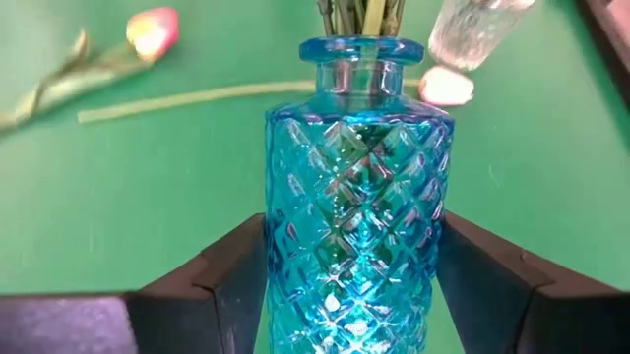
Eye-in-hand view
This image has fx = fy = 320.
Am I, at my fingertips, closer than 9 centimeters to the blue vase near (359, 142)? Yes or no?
Yes
